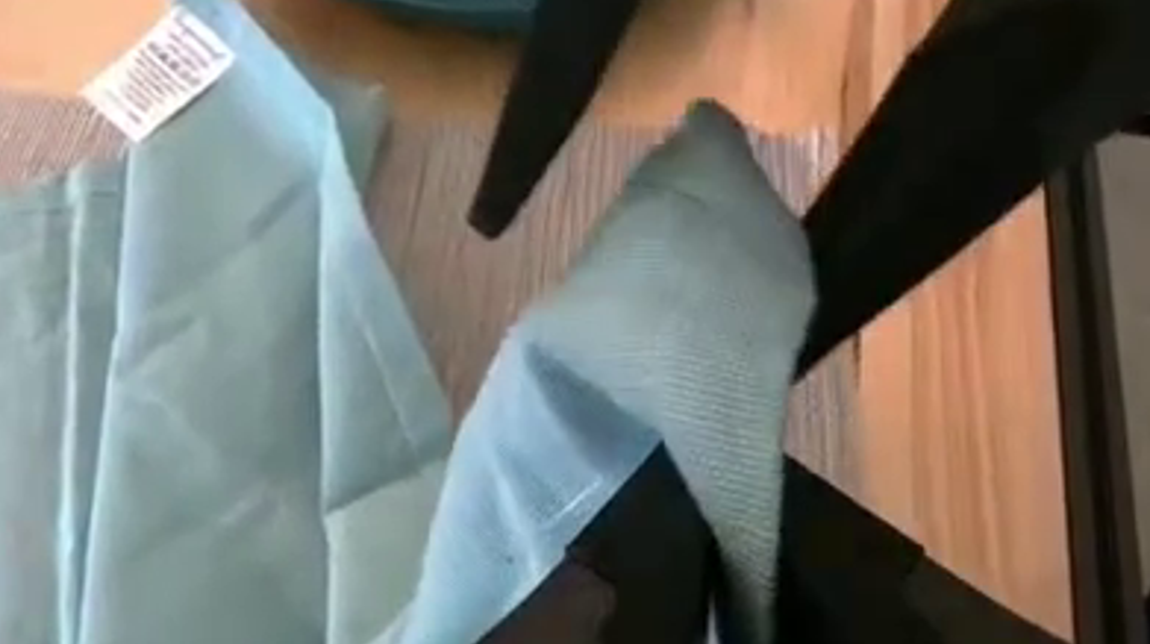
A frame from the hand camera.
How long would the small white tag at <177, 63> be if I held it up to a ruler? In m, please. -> 0.048
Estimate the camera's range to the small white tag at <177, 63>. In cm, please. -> 33.6
